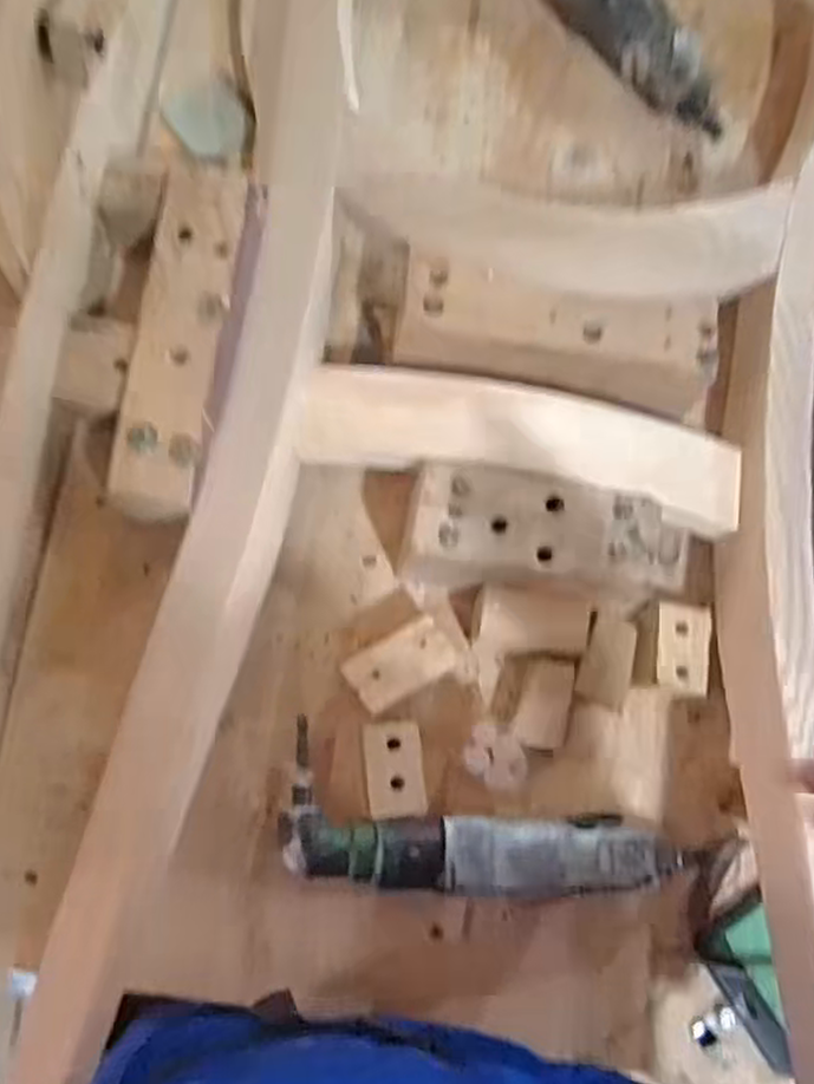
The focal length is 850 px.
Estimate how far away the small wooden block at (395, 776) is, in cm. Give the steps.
Opposite edges: (389, 721), (399, 818)
Physical span ~ 6.1 cm
Span in the image = sqrt((399 - 389)**2 + (818 - 721)**2) = 98 px
Distance = focal length * physical span / span in the image = 850 * 6.1 / 98 = 52.9 cm
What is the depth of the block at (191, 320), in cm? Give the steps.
Opposite edges: (218, 169), (144, 522)
Physical span ~ 22.7 cm
Span in the image = sqrt((218 - 144)**2 + (522 - 169)**2) = 361 px
Distance = focal length * physical span / span in the image = 850 * 22.7 / 361 = 53.4 cm
